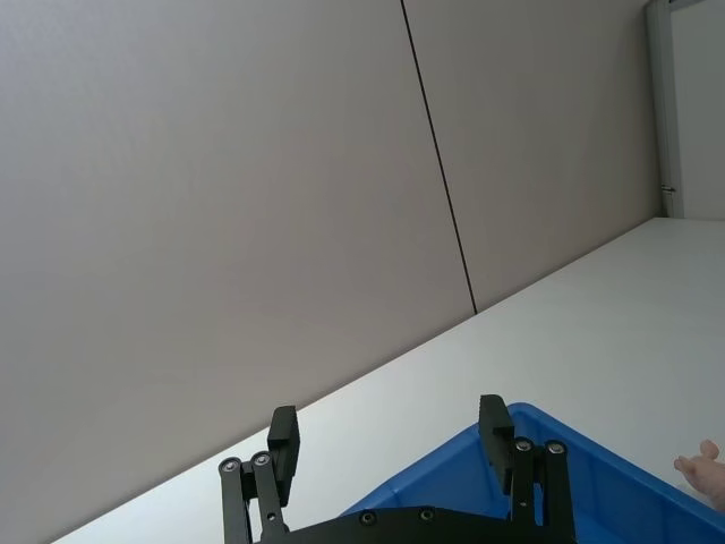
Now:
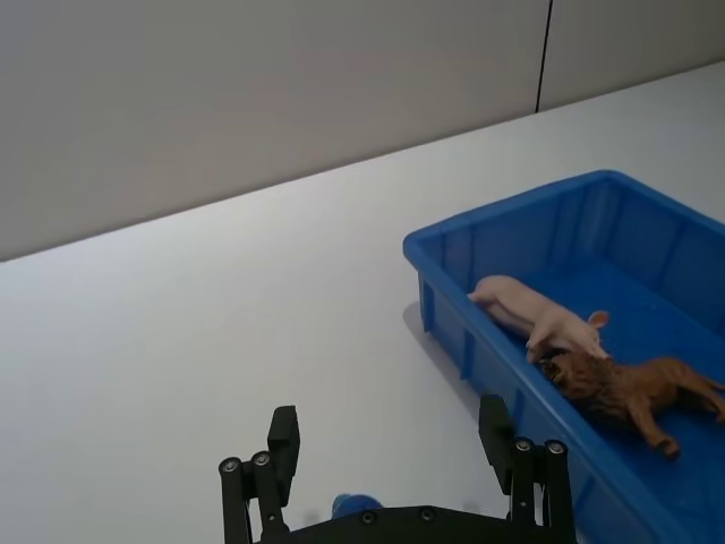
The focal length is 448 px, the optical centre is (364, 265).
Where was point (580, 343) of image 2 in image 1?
out of view
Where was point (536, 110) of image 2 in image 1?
[475, 311]
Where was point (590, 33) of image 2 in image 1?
[500, 239]
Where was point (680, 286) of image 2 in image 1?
[616, 520]
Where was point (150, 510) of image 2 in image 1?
out of view
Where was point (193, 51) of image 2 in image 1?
[145, 352]
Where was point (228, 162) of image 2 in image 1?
[189, 436]
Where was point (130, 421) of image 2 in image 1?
out of view
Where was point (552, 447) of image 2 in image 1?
on the gripper
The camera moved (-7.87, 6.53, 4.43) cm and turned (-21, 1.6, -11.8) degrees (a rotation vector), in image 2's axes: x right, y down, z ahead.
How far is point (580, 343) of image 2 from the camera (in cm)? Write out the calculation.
Same point in image 1: out of view, so can't triangulate
Depth ≈ 25.1 cm
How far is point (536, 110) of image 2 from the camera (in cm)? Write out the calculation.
Same point in image 1: (475, 311)
Lens distortion: small
Without the rotation = (475, 311) rotated by (21, -1.6, 11.8) degrees = (469, 167)
Parallax in x = 469 - 536 = -67 px
Pixels from centre = 469 - 364 = 105 px
Depth = (focal length · move right - pixels from centre · move ahead) / parallax = (448 · (-7.87) - 105 · 4.43) / (-67) = (-3525.76 - 465.15) / (-67) = -3990.91 / (-67) = 59.6 cm
